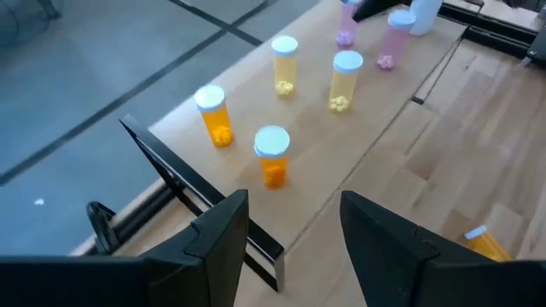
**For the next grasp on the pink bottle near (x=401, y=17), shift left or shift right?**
right

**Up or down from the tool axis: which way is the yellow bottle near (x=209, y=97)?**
up

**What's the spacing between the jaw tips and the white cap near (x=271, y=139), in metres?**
approximately 0.101 metres

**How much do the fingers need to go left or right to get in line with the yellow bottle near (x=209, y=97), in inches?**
2.6 inches left

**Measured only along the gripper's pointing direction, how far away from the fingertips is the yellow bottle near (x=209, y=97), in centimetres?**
approximately 13.7 centimetres

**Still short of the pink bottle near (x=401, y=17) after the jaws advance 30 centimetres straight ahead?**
nope

